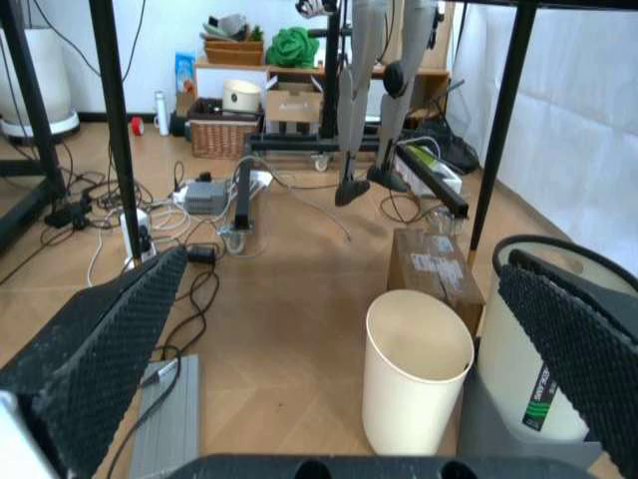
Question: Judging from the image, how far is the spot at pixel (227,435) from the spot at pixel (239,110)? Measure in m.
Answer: 1.568 m

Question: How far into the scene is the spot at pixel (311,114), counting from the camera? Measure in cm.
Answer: 203.3 cm

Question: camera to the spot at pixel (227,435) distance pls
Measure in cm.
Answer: 77.1 cm

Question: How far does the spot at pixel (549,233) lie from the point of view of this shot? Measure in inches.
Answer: 61.8 in

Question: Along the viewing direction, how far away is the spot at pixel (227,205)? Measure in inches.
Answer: 60.5 in

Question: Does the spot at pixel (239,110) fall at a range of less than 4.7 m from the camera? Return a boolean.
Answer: True

